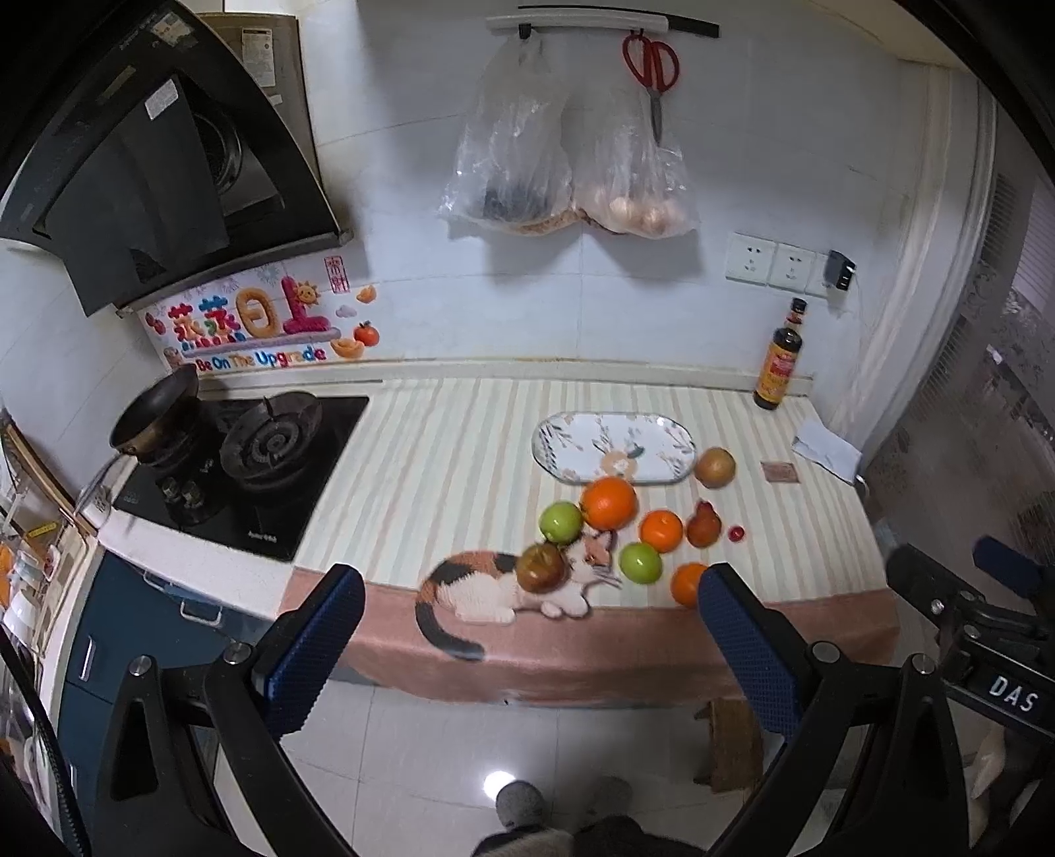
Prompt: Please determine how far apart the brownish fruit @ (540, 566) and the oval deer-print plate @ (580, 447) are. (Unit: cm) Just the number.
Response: 26.0

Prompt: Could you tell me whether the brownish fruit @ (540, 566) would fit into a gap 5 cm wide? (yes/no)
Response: no

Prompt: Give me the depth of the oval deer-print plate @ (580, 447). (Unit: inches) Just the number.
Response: 27.3

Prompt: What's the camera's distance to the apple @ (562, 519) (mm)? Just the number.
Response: 554

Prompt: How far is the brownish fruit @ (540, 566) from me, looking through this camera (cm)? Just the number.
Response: 49.4

